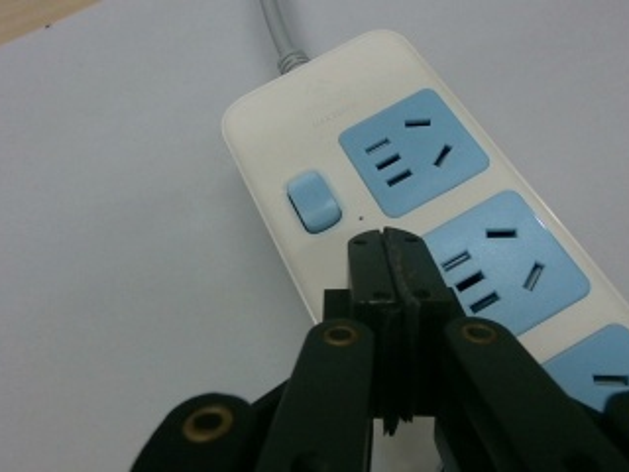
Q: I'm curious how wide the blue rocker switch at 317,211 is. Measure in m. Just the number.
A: 0.011
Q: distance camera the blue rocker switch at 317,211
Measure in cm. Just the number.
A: 12.2
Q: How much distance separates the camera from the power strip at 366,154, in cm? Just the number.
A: 12.8
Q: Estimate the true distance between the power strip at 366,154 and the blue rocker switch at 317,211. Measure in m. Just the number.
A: 0.023
